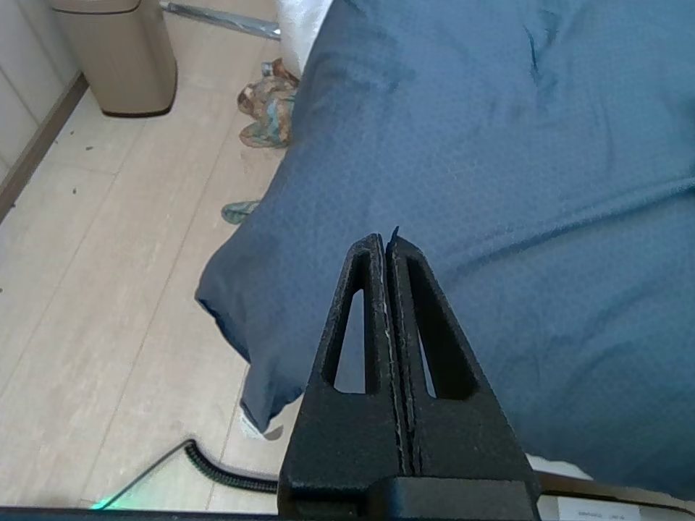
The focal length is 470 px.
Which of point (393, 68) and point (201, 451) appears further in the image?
point (201, 451)

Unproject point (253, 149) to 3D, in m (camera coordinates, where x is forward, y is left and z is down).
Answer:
(1.169, 0.235, -0.275)

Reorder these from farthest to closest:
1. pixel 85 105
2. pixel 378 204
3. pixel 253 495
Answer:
pixel 85 105, pixel 253 495, pixel 378 204

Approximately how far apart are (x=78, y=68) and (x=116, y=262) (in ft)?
1.708

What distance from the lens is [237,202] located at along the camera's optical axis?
1.107 metres

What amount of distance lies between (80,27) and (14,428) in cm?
79.5

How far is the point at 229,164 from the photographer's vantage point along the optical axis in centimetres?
114.6

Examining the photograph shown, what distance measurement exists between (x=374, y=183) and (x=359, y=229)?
0.039 meters

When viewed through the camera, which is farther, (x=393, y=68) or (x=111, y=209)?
(x=111, y=209)

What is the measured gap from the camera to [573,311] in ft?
1.117

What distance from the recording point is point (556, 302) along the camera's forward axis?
0.341 m

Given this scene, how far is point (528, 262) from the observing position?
1.139 feet

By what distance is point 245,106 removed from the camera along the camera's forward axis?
1.203 m

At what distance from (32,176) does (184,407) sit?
67.0cm

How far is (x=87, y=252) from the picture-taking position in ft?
3.374

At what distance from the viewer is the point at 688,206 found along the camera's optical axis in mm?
377

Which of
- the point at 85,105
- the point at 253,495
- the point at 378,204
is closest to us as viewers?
the point at 378,204

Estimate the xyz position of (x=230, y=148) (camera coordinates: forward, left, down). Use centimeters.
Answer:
(116.5, 29.0, -27.7)

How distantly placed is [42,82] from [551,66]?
1108mm

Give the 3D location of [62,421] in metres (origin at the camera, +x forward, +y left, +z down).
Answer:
(0.885, 0.548, 0.311)

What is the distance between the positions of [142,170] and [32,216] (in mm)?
263

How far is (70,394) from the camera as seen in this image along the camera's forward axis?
0.907m

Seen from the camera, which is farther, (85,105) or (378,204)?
(85,105)
